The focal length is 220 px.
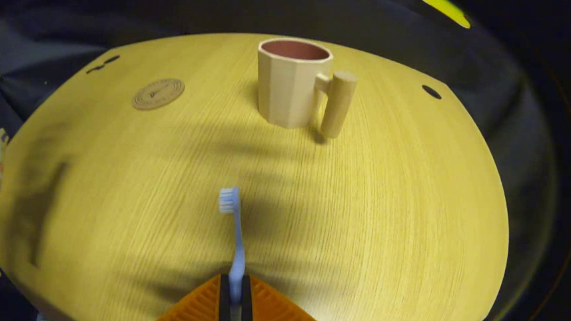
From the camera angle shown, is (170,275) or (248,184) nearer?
(170,275)

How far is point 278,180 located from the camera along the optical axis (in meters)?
0.200

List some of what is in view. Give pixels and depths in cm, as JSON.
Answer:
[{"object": "cup", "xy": [292, 82], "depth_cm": 19.2}, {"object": "toothbrush", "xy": [238, 262], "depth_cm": 13.3}]

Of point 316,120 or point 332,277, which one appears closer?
point 332,277

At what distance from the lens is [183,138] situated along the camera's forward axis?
0.223 metres

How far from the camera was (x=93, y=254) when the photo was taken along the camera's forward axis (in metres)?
0.123

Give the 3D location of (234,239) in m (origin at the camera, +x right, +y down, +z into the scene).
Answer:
(-0.040, 0.073, 0.160)

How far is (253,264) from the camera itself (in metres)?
0.149

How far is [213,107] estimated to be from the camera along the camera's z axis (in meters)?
0.260

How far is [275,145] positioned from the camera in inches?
8.94

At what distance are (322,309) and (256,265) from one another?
0.072m

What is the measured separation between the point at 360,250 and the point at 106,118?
388 mm

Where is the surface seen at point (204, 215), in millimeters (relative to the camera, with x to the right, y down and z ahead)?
(-70, 54, 169)

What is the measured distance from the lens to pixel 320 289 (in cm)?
14.1

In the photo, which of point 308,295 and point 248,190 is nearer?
point 308,295

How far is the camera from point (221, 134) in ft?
0.757

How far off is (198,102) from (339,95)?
18.8cm

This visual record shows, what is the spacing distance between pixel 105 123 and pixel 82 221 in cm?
17.9
